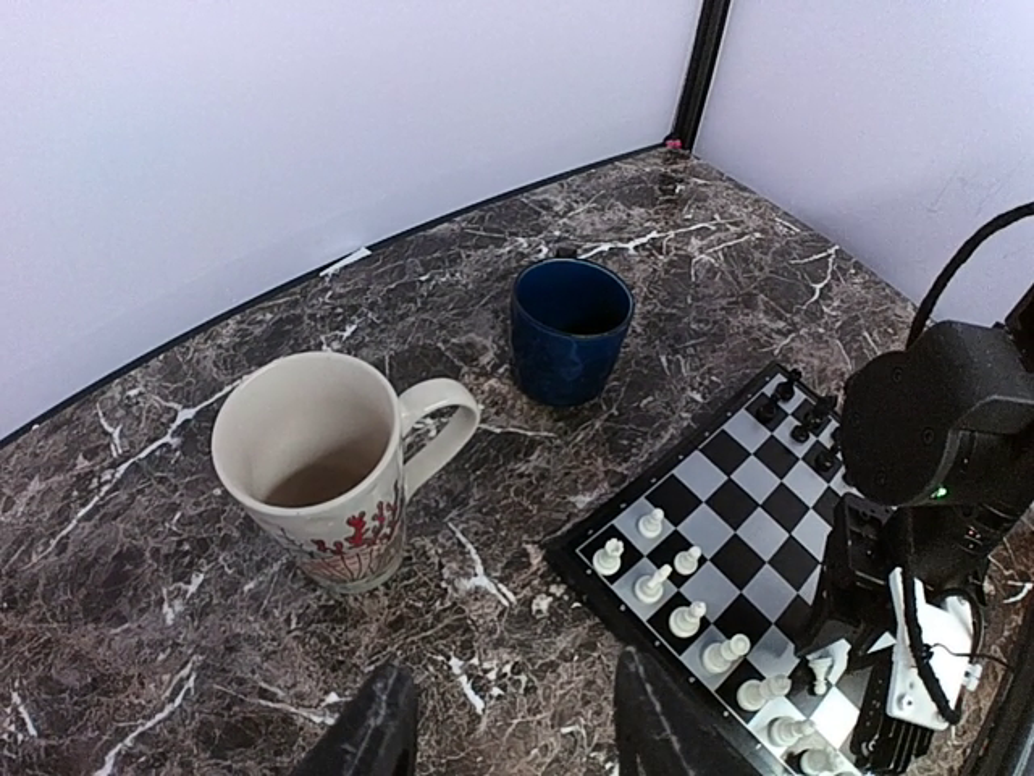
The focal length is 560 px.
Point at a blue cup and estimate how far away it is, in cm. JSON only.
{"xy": [572, 307], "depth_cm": 44.7}
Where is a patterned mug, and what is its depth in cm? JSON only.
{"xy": [311, 432], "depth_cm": 30.6}
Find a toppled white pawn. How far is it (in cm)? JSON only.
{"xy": [719, 655], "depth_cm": 28.3}
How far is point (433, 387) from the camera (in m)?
0.284
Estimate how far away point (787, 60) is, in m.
0.618
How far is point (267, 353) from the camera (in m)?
0.454
